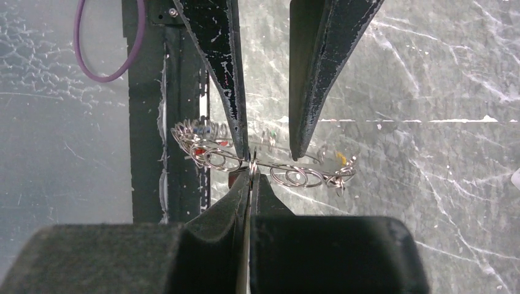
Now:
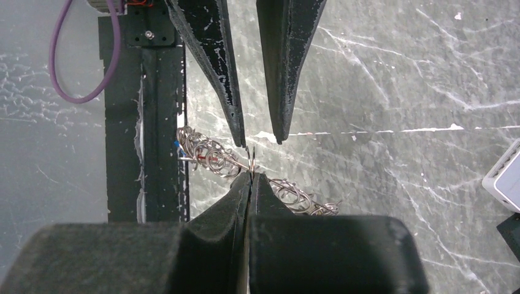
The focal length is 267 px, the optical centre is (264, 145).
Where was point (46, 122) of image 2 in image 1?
[72, 99]
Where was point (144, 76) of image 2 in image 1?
[167, 56]
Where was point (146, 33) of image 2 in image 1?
[170, 10]
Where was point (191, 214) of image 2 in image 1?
[211, 196]
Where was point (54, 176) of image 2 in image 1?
[81, 153]
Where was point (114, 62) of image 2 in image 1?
[138, 41]
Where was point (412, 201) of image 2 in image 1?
[435, 193]
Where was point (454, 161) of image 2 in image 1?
[484, 154]
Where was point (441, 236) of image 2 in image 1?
[461, 229]
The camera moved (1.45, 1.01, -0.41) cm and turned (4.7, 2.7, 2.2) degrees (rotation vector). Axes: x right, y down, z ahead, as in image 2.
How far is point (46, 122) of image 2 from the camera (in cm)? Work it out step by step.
In image 1: (72, 99)
Lens distortion: small
With the camera's turn undone = (72, 99) rotated by (-4.7, -2.7, -2.2) degrees = (53, 128)
Parallax in x = 53 − 46 = 7 px, too small to triangulate
Estimated depth ≈ 39.4 cm
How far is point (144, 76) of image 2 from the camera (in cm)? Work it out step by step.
In image 1: (167, 56)
Lens distortion: small
With the camera's turn undone = (167, 56) rotated by (-4.7, -2.7, -2.2) degrees = (152, 82)
Parallax in x = 152 − 144 = 8 px, too small to triangulate
Estimated depth ≈ 40.0 cm
